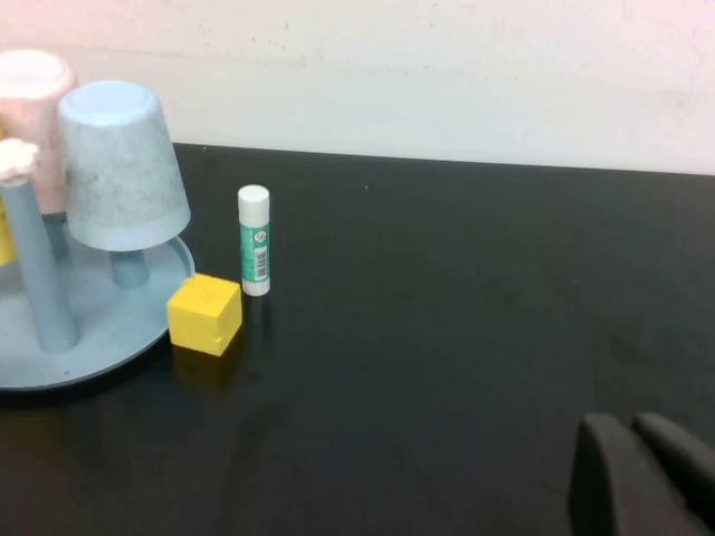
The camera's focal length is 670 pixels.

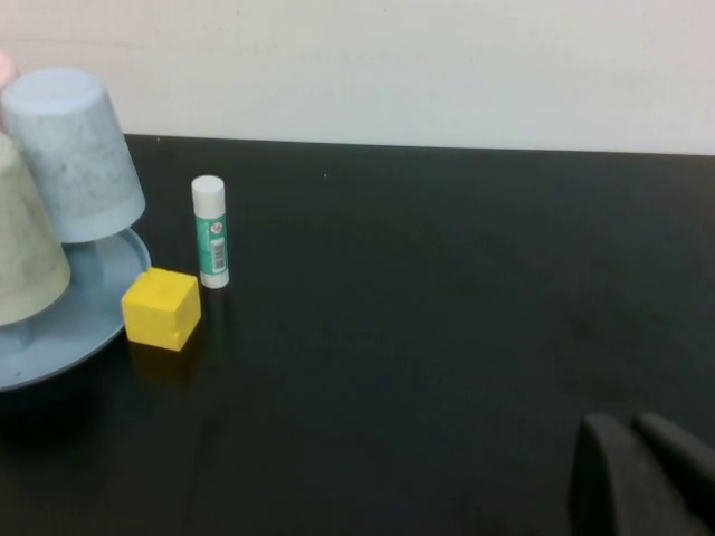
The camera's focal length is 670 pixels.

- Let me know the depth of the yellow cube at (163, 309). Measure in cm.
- Approximately 38.6 cm.
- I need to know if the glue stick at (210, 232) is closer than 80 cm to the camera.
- yes
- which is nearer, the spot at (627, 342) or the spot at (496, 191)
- I'd say the spot at (627, 342).
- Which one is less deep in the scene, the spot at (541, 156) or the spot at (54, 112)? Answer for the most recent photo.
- The spot at (54, 112) sits closer.
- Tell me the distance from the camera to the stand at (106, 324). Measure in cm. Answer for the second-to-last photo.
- Roughly 42.0 cm.
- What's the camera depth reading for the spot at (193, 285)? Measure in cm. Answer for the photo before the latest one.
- Approximately 41.3 cm.
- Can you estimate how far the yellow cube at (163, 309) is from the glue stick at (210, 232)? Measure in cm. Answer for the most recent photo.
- approx 6.6 cm
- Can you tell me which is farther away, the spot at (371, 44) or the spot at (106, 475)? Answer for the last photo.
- The spot at (371, 44) is further away.
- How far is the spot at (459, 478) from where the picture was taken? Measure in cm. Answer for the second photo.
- Maybe 35.7 cm.
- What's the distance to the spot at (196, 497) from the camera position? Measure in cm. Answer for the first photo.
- About 34.1 cm from the camera.
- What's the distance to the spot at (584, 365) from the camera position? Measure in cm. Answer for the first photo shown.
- The depth is 43.2 cm.
